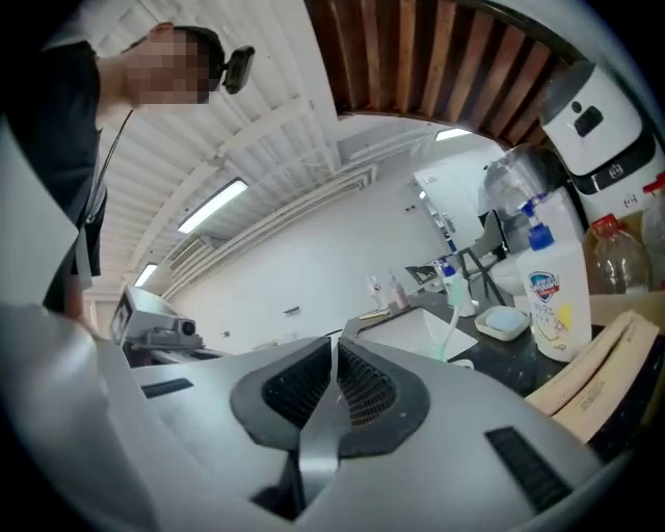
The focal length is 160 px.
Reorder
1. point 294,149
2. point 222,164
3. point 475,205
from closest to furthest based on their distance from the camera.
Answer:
point 222,164
point 294,149
point 475,205

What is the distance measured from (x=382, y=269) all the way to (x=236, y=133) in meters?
2.66

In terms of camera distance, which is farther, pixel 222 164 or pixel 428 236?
pixel 428 236

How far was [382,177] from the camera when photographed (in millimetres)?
2624

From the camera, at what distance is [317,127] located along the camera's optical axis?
4.536ft

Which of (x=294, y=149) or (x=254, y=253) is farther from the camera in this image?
(x=254, y=253)

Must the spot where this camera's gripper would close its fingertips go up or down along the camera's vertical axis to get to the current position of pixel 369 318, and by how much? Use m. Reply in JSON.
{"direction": "down", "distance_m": 0.250}

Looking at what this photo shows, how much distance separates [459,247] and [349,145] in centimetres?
231.7

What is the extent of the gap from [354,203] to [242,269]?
8.320 feet

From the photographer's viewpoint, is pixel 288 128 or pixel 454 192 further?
pixel 454 192

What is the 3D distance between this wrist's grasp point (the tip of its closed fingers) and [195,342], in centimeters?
17.2

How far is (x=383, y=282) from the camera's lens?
2421 millimetres

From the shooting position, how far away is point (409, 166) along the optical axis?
255.0 centimetres

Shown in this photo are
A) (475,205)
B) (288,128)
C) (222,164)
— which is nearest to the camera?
(222,164)

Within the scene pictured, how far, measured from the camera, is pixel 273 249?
9.315 ft

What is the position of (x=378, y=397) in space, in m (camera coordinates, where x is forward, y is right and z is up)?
(0.062, 0.022, -0.066)

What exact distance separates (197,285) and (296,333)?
2.90 meters

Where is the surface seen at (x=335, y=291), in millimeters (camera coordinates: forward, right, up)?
(2555, 11, -476)

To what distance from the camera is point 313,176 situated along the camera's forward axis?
2.42m

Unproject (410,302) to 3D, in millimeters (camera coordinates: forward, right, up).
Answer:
(715, 375, -198)

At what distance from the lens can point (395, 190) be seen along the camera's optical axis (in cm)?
255.5

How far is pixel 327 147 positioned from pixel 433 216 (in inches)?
78.01

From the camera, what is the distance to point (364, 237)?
8.413 feet

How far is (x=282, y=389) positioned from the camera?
0.192 ft

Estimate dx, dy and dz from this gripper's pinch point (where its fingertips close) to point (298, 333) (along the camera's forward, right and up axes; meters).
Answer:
(2.491, -0.621, -1.188)

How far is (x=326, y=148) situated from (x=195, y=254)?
2.96m

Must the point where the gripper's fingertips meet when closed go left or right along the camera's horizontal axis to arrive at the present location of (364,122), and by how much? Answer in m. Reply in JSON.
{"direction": "right", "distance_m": 0.360}
